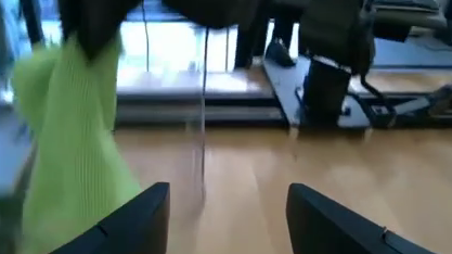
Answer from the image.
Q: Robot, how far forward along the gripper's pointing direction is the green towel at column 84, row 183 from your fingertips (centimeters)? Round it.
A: about 12 cm
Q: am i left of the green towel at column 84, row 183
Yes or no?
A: no
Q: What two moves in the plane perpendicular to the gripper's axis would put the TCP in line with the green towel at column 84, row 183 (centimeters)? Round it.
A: left 9 cm / down 6 cm
